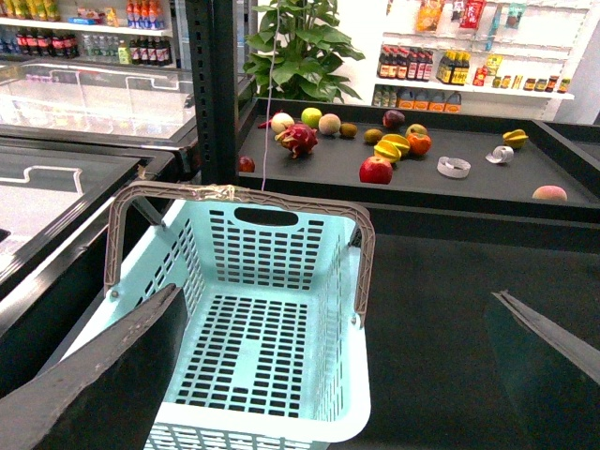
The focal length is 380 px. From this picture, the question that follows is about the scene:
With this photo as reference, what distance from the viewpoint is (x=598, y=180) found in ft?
3.83

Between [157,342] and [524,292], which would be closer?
[157,342]

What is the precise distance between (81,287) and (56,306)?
1.97 inches

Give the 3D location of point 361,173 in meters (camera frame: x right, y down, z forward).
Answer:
(0.183, -0.165, 1.108)

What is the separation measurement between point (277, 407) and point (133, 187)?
1.147 ft

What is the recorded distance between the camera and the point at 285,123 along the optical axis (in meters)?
1.35

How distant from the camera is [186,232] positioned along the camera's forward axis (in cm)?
59.5

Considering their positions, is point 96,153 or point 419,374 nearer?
point 419,374

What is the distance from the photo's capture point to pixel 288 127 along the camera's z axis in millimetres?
1240

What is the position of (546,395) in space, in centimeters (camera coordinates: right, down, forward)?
(5.2, 3.5, 7.9)

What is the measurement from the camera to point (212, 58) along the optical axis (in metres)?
0.74

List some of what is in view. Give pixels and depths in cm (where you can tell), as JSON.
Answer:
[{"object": "basket", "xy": [309, 254], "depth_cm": 65.7}, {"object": "display tray", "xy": [469, 192]}]

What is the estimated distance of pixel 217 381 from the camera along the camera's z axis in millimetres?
548

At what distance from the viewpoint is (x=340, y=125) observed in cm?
144.0

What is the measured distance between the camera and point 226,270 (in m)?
0.69

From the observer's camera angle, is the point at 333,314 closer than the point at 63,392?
No

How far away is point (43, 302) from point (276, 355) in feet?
1.08

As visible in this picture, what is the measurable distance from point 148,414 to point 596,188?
1.47 m
